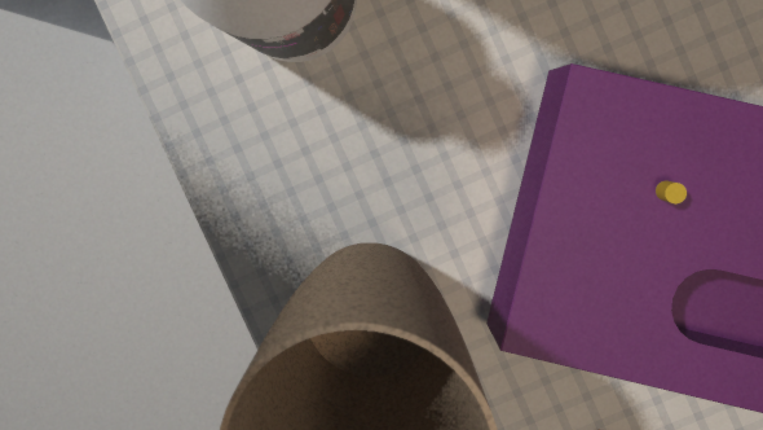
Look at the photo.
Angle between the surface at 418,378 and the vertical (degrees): 5
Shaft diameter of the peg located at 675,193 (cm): 0.7
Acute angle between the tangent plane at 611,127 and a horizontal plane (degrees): 0
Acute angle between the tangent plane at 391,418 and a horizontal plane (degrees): 87
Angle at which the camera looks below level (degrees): 81
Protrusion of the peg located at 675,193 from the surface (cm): 0.8
